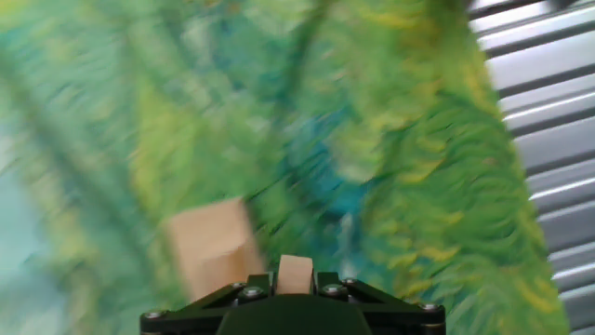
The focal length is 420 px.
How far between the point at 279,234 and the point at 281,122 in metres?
0.106

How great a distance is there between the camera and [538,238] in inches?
15.94

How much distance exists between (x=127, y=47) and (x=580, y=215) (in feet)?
1.504

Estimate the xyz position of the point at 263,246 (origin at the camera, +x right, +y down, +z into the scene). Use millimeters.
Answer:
(-35, 78, 397)

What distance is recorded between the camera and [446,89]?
401mm

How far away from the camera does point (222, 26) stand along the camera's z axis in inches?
15.52

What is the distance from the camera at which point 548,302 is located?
0.405 meters

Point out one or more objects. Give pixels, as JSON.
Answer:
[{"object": "small block", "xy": [295, 275]}]

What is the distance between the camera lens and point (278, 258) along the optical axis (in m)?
0.397

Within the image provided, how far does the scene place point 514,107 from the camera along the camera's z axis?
40.4cm

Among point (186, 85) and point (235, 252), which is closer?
point (235, 252)

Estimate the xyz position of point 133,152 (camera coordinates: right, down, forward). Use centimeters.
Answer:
(-15.6, -1.0, 39.2)

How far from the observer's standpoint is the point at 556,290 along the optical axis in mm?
405

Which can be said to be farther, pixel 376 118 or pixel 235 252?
pixel 376 118

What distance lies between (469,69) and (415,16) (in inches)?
2.83

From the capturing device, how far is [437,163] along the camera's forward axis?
401 mm

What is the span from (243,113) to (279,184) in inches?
2.98
